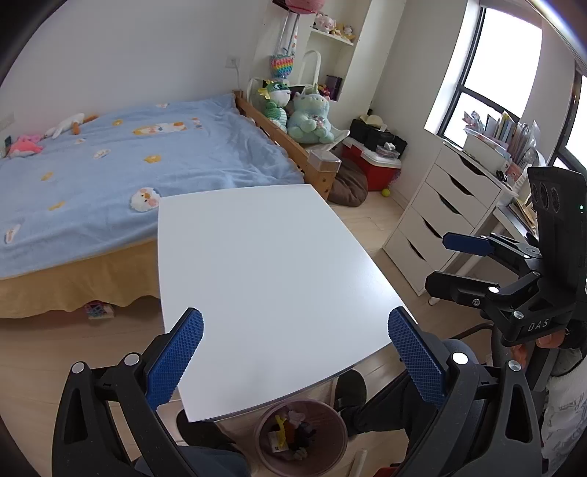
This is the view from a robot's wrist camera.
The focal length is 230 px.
> what depth is the red cooler box at pixel (374, 169) at
Measure in centimetres. Roughly is fine. Format: JSON
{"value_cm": 148}
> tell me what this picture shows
it shows a bedroom with an empty white table in the middle, a bed with blue bedding behind it, and black grippers with blue pads in the foreground.
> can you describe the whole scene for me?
this is a bright bedroom with a bare white table in front of a bed covered in light blue patterned bedding. plush toys and a red and white box sit near the far end of the bed, and a white chest of drawers stands by the windows on the right. black gripper parts with blue pads reach in from the bottom and the right, and a bin with some rubbish in it sits on the floor by the table.
> How far is the white table at pixel (264, 286) to the red cooler box at pixel (374, 169)? Measure in centimetres. Roughly is fine. Format: JSON
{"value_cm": 146}
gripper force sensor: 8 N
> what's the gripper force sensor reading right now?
the gripper force sensor reads 8 N.
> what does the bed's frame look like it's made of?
the bed frame looks like it's made of wood.
